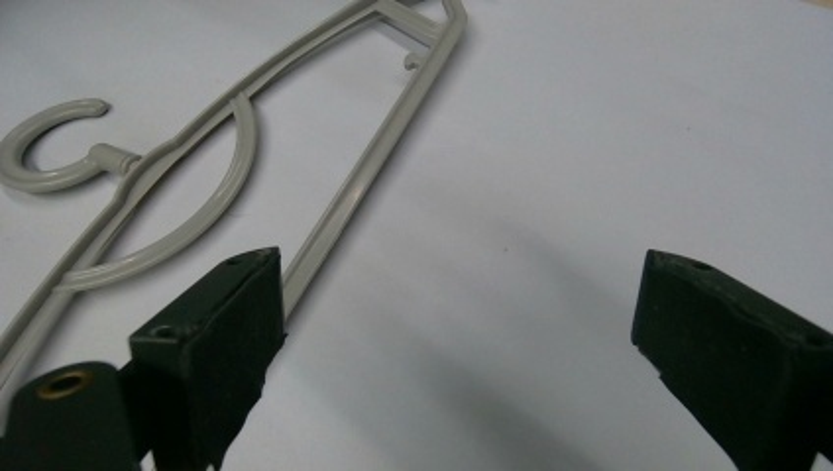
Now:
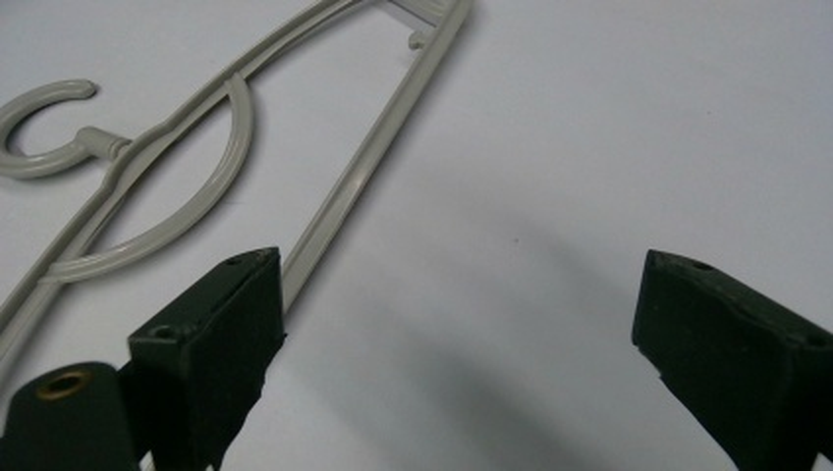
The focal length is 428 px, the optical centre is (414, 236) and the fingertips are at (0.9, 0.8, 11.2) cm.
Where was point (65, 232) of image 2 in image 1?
[79, 243]
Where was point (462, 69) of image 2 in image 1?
[456, 87]
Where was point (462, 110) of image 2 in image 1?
[456, 126]
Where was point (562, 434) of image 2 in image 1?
[557, 433]
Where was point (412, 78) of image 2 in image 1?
[408, 95]
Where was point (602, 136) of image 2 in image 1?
[593, 148]
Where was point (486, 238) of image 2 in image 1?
[482, 246]
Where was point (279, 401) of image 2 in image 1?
[281, 401]
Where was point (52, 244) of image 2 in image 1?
[65, 254]
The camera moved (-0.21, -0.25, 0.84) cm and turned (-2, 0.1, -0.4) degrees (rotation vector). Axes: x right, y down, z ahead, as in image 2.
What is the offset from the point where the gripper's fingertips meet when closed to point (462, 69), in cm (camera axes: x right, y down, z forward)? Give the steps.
Match in image 1: (456, 87)
Lens distortion: small
Corrected for the turn = (456, 87) rotated by (2, -0.1, 0.4) degrees = (457, 70)
Parallax in x = 457 − 462 = -5 px, too small to triangulate
Depth ≈ 21.6 cm
Right of the camera = (x − centre x) × depth / focal length = (462 − 414) × 21.6 / 428 = 2.4 cm
Down from the camera = (y − centre y) × depth / focal length = (69 − 236) × 21.6 / 428 = -8.4 cm
Offset = (right, down, depth) − fingertips = (2.4, -8.4, 21.6) − (0.9, 0.8, 11.2) = (1.5, -9.2, 10.4) cm
Between the fingers? no
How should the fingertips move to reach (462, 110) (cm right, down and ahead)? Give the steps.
Match in image 1: (456, 126)
Lens distortion: small
Corrected for the turn = (456, 126) rotated by (2, -0.1, 0.4) degrees = (456, 110)
Parallax in x = 456 − 462 = -6 px, too small to triangulate
Depth ≈ 20.3 cm
Right of the camera = (x − centre x) × depth / focal length = (462 − 414) × 20.3 / 428 = 2.3 cm
Down from the camera = (y − centre y) × depth / focal length = (110 − 236) × 20.3 / 428 = -6.0 cm
Offset = (right, down, depth) − fingertips = (2.3, -6.0, 20.3) − (0.9, 0.8, 11.2) = (1.4, -6.8, 9.1) cm
Between the fingers? no
